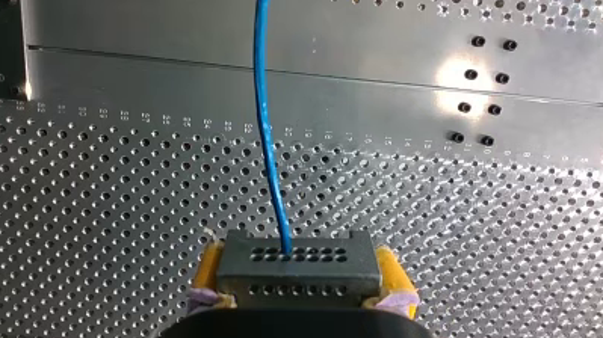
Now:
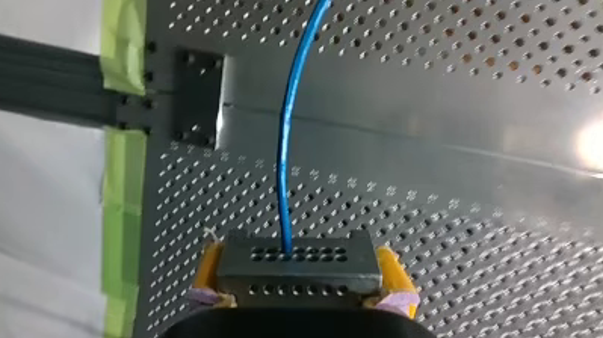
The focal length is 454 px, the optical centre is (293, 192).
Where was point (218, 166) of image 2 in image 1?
[36, 120]
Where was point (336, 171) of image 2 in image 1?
[169, 110]
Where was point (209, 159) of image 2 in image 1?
[23, 112]
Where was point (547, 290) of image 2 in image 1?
[384, 201]
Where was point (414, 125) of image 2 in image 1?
[242, 54]
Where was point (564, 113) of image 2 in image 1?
[377, 30]
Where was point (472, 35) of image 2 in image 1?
out of view
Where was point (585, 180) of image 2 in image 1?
[402, 93]
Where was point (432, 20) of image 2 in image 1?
out of view
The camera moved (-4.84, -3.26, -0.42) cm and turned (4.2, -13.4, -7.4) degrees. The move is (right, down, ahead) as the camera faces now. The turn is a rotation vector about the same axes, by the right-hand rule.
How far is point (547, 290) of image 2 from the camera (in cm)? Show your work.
Match in image 1: (384, 201)
Lens distortion: small
Corrected for the turn = (384, 201) rotated by (-4.2, 13.4, 7.4) degrees = (498, 256)
Disparity in x = 498 - 547 = -49 px
Pixels from centre = 498 - 293 = 205 px
Depth = (focal length × move right - pixels from centre × move ahead) / disparity = (454 × (-4.84) - 205 × (-0.42)) / (-49) = (-2197.36 - (-86.1)) / (-49) = -2111.26 / (-49) = 43.1 cm
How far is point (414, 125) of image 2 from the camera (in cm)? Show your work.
Match in image 1: (242, 54)
Lens distortion: small
Corrected for the turn = (242, 54) rotated by (-4.2, 13.4, 7.4) degrees = (364, 91)
Disparity in x = 364 - 414 = -50 px
Pixels from centre = 364 - 293 = 71 px
Depth = (focal length × move right - pixels from centre × move ahead) / disparity = (454 × (-4.84) - 71 × (-0.42)) / (-50) = (-2197.36 - (-29.82)) / (-50) = -2167.54 / (-50) = 43.4 cm
